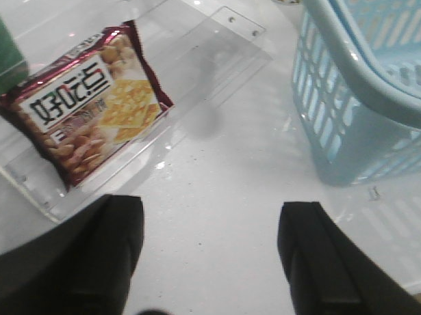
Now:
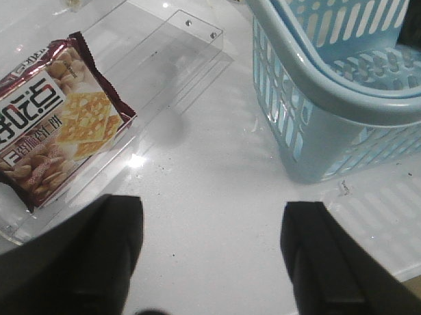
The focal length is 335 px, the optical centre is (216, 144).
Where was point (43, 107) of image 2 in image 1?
[92, 90]
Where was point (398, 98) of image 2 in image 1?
out of view
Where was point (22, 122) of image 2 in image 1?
[71, 103]
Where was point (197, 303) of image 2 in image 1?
[222, 291]
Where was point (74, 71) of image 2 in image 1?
[124, 57]
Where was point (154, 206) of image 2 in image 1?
[185, 194]
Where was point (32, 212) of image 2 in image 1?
[69, 190]
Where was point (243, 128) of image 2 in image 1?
[276, 127]
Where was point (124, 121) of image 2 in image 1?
[162, 111]
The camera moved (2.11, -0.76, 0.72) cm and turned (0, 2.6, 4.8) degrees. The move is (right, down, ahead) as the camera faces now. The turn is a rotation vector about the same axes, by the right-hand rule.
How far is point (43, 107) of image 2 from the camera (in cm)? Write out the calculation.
Match in image 1: (92, 90)
Lens distortion: small
With the camera's turn undone = (92, 90) rotated by (0, -2.6, -4.8) degrees = (70, 100)
Parallax in x = 70 - 43 = 27 px
Pixels from centre = 70 - 216 = -146 px
Depth = (focal length * move right - pixels from centre * move ahead) / parallax = (335 * 2.11 - (-146) * 0.72) / 27 = (706.85 - (-105.12)) / 27 = 811.97 / 27 = 30.1 cm
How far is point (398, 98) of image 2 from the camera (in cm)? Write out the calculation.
Match in image 1: out of view, so can't triangulate
Depth by eye ≈ 20.4 cm
